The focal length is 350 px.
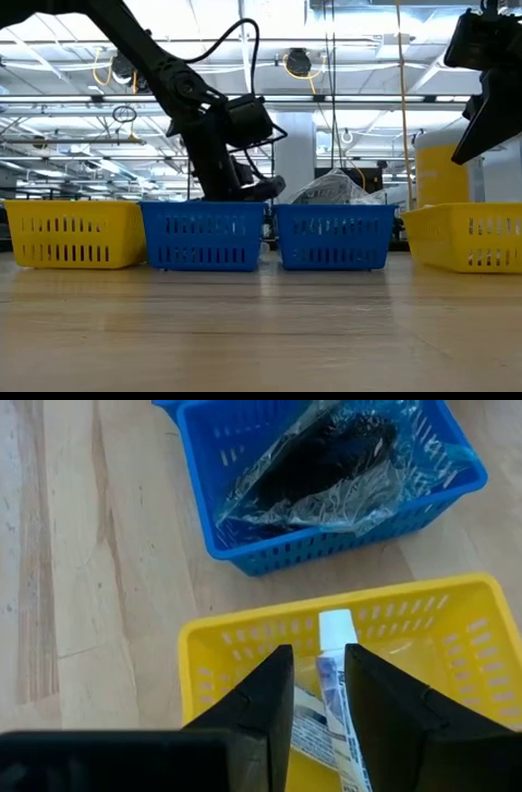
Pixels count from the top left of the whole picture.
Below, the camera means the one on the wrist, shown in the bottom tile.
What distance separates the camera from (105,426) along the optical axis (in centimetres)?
29.8

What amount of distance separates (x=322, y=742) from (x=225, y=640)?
70 mm

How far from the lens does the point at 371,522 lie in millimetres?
167

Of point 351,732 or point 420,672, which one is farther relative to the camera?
point 420,672

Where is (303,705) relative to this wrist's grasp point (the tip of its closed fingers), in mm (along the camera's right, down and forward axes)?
(5, 39, 77)

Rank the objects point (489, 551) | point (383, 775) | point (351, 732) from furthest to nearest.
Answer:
point (489, 551) > point (351, 732) > point (383, 775)

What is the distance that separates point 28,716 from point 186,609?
0.368ft

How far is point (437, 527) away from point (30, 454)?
1.052 feet

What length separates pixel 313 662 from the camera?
0.681 feet

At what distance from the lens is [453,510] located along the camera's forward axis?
0.234m

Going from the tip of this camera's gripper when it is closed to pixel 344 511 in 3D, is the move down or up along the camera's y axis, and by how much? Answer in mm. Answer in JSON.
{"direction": "up", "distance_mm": 60}

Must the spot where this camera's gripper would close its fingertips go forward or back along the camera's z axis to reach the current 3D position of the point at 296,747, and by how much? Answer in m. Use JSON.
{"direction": "forward", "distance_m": 0.067}

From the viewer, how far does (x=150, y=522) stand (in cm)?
25.9

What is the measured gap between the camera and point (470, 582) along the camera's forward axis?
0.510 feet

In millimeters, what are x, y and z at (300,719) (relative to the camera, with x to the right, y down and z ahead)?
(21, 63, 179)

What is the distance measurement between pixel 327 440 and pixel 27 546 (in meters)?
0.223

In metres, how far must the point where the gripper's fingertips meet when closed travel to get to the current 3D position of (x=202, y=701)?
0.075

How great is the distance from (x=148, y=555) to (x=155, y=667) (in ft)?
0.259

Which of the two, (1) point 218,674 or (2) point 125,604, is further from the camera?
(2) point 125,604

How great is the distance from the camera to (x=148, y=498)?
26.7 cm

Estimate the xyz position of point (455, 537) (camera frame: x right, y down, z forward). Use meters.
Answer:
(0.131, -0.039, 0.227)

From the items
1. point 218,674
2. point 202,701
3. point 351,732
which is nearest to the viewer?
point 351,732

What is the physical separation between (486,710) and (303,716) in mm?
91

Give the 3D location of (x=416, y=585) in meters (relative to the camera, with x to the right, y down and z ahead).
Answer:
(0.072, -0.005, 0.159)

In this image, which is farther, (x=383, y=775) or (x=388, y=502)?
(x=388, y=502)

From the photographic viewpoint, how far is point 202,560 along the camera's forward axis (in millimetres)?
243

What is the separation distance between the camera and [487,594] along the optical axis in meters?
0.156
